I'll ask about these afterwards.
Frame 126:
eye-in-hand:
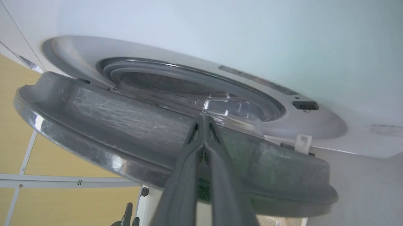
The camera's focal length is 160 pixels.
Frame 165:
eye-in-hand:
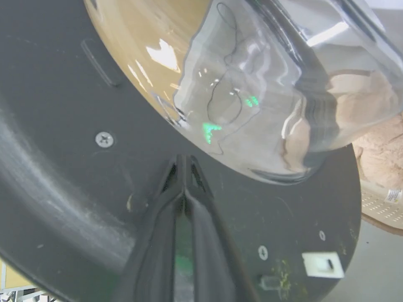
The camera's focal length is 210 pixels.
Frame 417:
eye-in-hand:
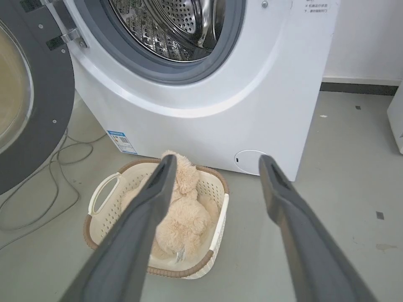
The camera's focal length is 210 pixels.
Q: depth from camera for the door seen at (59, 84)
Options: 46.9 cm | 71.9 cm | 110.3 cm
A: 46.9 cm
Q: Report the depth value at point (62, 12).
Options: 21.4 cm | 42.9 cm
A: 42.9 cm
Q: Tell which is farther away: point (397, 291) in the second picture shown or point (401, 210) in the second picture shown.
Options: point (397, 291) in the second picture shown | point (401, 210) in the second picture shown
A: point (397, 291) in the second picture shown
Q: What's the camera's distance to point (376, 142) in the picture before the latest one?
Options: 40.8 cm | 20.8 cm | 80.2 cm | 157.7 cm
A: 40.8 cm
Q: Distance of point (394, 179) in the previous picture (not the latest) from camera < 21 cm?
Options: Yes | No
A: No
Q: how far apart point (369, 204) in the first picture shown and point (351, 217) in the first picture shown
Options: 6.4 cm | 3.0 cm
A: 6.4 cm
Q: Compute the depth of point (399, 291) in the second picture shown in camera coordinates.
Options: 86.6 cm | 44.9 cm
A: 44.9 cm
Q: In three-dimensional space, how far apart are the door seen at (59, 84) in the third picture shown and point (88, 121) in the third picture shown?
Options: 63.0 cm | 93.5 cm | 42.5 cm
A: 63.0 cm
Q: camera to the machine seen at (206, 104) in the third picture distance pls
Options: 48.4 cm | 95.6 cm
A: 48.4 cm
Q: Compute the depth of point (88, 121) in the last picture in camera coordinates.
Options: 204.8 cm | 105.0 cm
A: 105.0 cm
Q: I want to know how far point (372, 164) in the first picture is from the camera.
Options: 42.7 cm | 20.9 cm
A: 42.7 cm
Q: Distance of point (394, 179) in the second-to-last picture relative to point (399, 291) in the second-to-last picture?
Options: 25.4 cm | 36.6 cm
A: 25.4 cm
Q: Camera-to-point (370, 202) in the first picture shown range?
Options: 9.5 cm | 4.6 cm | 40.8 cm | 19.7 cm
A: 40.8 cm
